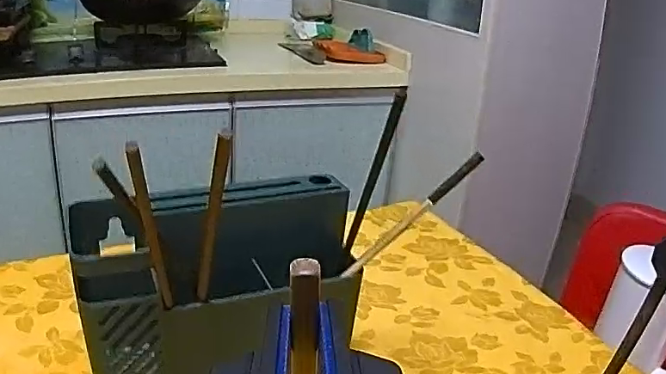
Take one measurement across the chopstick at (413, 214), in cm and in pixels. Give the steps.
Real span ≈ 13.3 cm
Opposite edges: (344, 277), (481, 155)
Span in pixels = sqrt((481 - 344)^2 + (277 - 155)^2) = 183 px
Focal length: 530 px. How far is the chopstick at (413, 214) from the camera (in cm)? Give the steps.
Distance from the camera = focal length * real span / span in pixels = 530 * 13.3 / 183 = 38.5 cm
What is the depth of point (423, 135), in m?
1.09
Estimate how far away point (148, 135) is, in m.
1.00
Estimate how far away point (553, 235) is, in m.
1.12
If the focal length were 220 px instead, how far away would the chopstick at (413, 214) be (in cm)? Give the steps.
Distance from the camera = focal length * real span / span in pixels = 220 * 13.3 / 183 = 16.0 cm
